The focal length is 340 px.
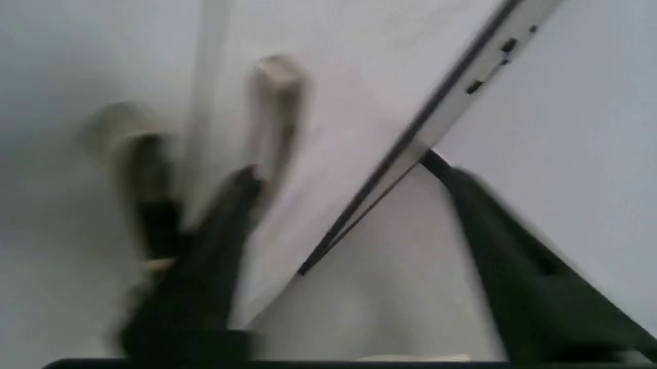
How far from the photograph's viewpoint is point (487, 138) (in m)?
1.18

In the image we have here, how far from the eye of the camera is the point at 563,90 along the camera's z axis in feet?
3.25

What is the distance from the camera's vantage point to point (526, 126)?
42.78 inches

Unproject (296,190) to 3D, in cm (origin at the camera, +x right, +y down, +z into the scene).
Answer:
(-2.7, 0.1, 31.9)

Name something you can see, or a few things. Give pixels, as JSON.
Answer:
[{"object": "handle", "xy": [277, 97]}]

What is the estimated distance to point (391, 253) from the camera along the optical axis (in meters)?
1.07

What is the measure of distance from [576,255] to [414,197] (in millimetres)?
579

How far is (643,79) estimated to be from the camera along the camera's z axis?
86.8cm

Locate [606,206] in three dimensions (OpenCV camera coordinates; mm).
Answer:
(891, 55, 1034)

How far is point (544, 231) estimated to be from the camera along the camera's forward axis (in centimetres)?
116.6

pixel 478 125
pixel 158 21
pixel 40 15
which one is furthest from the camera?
pixel 478 125

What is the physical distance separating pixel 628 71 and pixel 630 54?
1.67 inches

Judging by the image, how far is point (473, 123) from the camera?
1.19 meters

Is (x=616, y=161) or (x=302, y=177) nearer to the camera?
(x=302, y=177)

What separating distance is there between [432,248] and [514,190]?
36.8 cm

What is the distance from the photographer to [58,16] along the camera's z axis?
7.5 centimetres

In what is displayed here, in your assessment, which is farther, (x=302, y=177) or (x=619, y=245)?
(x=619, y=245)

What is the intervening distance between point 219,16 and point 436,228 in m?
1.23
